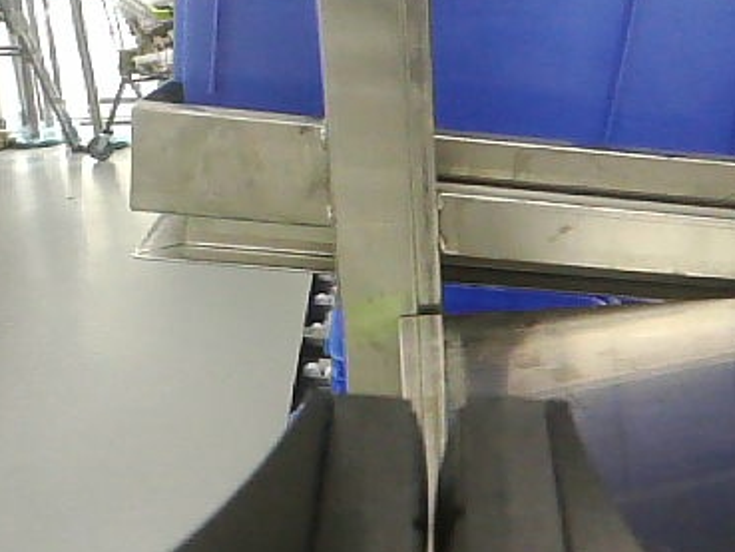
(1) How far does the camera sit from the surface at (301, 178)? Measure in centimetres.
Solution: 61 centimetres, roughly.
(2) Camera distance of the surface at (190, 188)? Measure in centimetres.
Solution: The depth is 62 centimetres.
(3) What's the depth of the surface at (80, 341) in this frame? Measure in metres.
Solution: The camera is 2.22 metres from the surface at (80, 341).
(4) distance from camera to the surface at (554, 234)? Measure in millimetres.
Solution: It's 589 millimetres away.
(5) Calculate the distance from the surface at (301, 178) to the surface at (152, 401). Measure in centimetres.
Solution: Roughly 139 centimetres.
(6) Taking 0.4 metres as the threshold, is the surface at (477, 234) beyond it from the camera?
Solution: Yes
